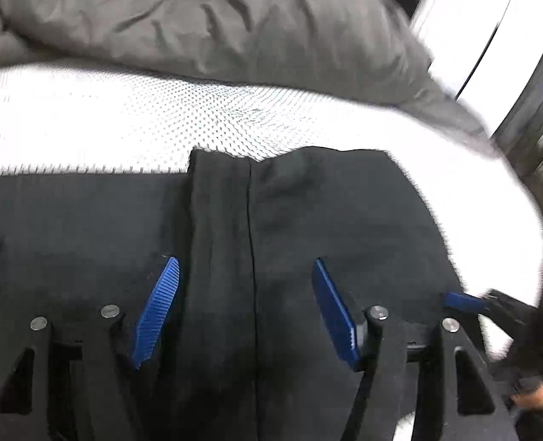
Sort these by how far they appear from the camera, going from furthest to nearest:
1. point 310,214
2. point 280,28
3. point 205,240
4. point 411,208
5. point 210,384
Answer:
1. point 280,28
2. point 411,208
3. point 310,214
4. point 205,240
5. point 210,384

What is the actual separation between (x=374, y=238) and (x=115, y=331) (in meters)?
0.23

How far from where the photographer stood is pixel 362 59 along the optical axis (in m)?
0.41

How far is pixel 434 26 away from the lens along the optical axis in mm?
1491

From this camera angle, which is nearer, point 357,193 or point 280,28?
point 357,193

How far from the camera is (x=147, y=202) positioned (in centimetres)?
19.7

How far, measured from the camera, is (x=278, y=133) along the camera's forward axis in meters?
0.34

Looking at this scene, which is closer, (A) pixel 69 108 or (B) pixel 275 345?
(B) pixel 275 345

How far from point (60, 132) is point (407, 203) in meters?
0.42

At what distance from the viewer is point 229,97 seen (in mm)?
364

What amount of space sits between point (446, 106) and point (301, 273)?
0.74 meters

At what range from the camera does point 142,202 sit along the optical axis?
7.77 inches

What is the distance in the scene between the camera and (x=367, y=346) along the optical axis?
72mm

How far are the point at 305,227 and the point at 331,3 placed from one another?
40.9 centimetres

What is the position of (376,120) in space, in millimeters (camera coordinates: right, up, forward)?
(216, 195, 473)

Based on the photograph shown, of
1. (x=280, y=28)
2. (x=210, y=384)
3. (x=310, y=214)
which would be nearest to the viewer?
(x=210, y=384)

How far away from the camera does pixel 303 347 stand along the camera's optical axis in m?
0.16

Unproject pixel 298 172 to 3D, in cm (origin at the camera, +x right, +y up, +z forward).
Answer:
(2.5, 4.3, 23.6)

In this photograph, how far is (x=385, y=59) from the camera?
42.1 cm

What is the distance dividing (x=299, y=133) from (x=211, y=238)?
0.781 ft

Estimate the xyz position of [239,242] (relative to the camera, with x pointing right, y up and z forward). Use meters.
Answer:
(-0.022, -0.016, 0.183)

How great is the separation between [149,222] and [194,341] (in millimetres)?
97

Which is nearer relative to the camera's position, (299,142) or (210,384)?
(210,384)
